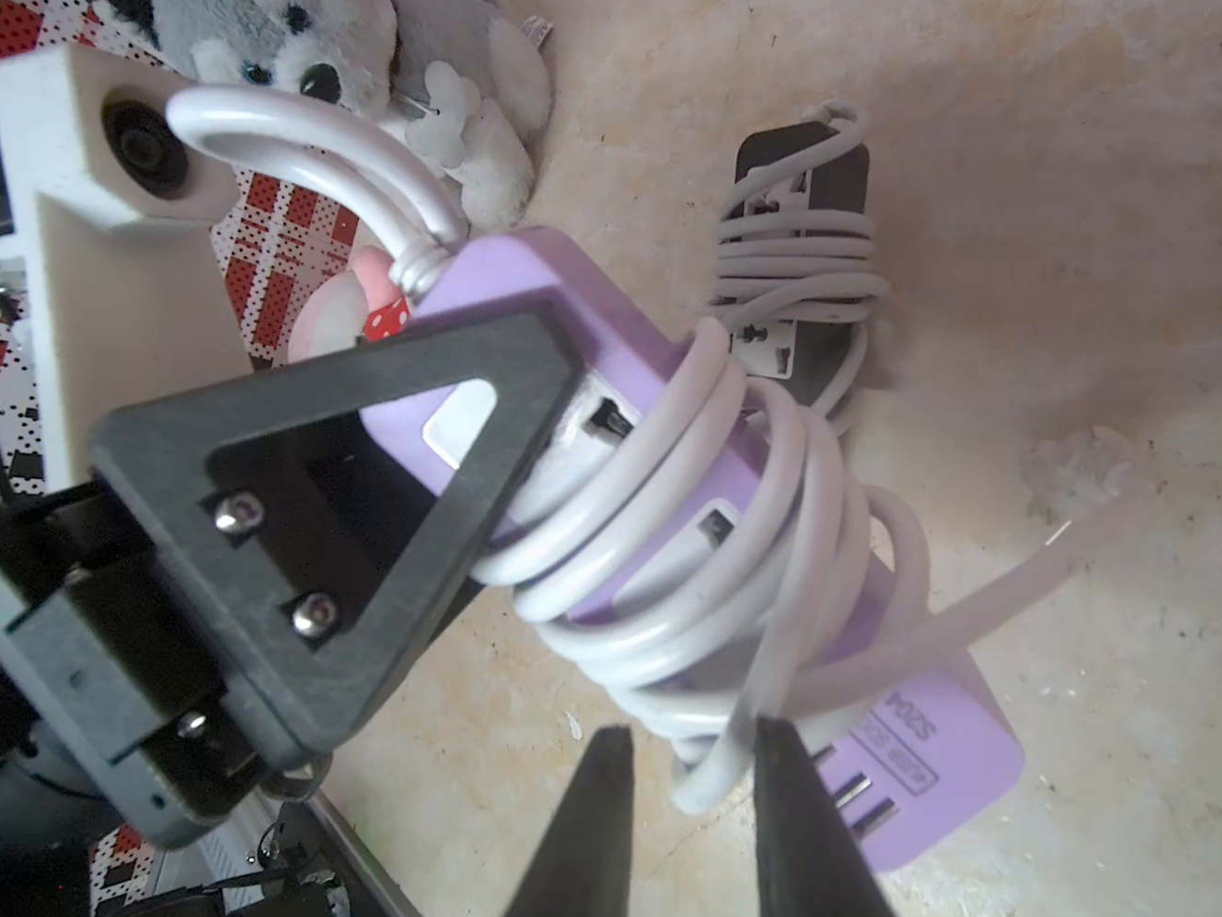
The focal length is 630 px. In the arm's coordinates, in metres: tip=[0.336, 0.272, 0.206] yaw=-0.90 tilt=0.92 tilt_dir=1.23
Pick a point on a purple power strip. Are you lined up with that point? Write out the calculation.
Purple power strip: pixel (937, 772)
Spot straight below the gripper: (830, 730)
Error right in the image ≈ 0.018 m
Error up in the image ≈ -0.008 m
Image right, in the arm's axes = (cos(yaw), sin(yaw)) = (cos(-0.90), sin(-0.90)) = (0.622, -0.783)
Image up, in the arm's axes = (-sin(yaw), cos(yaw)) = (0.783, 0.622)
Move = error right * image right + error up * image up = 0.018 * (0.622, -0.783) + (-0.008) * (0.783, 0.622) = (0.005, -0.019) m
New position = tip + move = (0.336, 0.272) + (0.005, -0.019) = (0.341, 0.253) m
Length of the move = sqrt(0.005^2 + (-0.019)^2) = 0.01965 m
Lined up (within 0.02 m)? 0.01965 < 0.02, so yes
